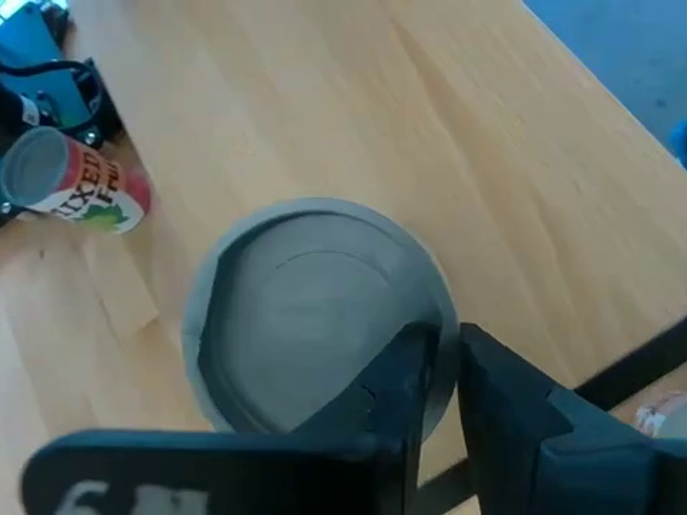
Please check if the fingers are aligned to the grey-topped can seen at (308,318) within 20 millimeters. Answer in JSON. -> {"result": false}
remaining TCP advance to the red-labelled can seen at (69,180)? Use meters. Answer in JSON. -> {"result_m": 0.251}
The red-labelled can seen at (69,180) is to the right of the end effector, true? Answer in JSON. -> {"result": false}
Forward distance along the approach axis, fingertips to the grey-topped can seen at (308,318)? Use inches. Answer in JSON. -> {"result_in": 0.4}
